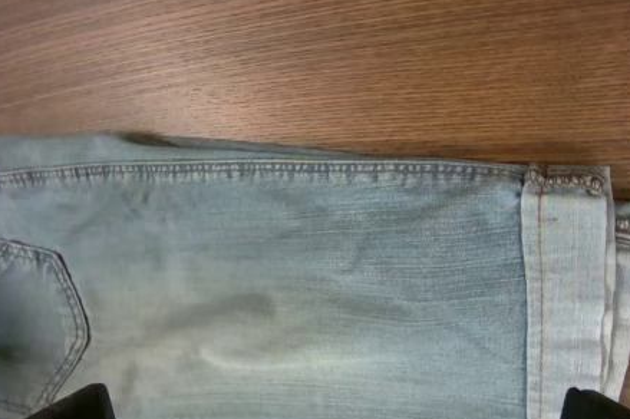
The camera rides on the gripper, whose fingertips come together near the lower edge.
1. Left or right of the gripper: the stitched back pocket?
left
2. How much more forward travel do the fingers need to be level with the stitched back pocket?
0.211 metres
